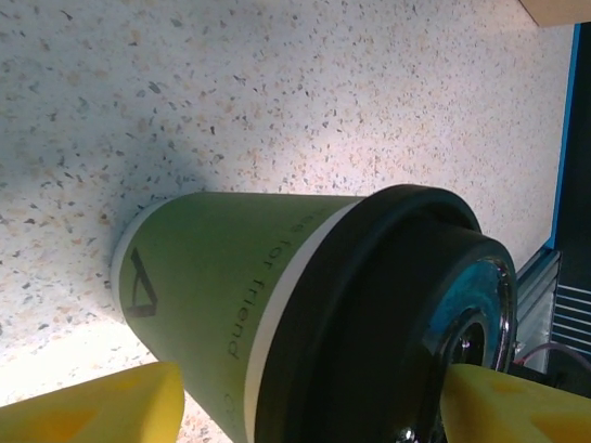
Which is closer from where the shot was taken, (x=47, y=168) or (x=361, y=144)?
(x=47, y=168)

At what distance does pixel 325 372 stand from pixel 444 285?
0.028m

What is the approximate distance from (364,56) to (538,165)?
374 mm

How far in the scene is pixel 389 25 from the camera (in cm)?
25.4

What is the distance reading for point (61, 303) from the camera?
0.483 ft

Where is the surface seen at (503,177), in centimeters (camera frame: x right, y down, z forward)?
(21.5, -4.6, 43.0)

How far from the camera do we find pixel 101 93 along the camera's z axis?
146 millimetres

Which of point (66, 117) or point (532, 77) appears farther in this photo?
point (532, 77)

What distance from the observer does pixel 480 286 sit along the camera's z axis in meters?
0.094

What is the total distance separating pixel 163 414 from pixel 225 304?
0.026 metres

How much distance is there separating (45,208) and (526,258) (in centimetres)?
55.6

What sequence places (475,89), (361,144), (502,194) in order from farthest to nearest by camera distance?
(502,194) → (475,89) → (361,144)

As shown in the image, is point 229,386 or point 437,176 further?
point 437,176

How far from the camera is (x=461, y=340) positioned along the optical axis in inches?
3.63

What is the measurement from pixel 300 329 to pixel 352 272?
1.5 centimetres

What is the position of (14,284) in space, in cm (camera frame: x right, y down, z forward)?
(-9.0, 2.0, 13.6)

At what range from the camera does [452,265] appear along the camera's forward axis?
8.1 centimetres

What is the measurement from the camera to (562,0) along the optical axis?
1.204 ft

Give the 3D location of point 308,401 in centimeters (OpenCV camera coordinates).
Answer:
(0.2, 3.3, 7.7)

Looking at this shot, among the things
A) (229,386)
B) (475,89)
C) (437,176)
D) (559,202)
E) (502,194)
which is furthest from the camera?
(559,202)

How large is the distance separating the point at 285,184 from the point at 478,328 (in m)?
0.134

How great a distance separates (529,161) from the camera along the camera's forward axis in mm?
484

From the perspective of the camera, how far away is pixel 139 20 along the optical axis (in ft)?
0.494
